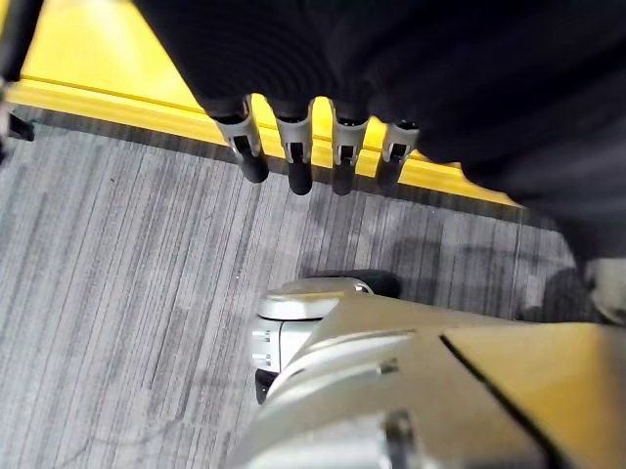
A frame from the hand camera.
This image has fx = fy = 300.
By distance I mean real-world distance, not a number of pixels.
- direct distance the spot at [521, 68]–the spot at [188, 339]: 59.2 centimetres.
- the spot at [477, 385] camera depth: 9.0 centimetres.
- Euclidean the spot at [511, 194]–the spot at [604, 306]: 5.0 centimetres.
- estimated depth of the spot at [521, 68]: 6.6 centimetres.
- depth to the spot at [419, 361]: 11.2 centimetres.
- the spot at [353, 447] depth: 8.0 centimetres.
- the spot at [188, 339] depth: 55.0 centimetres.
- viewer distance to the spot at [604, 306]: 10.4 centimetres.
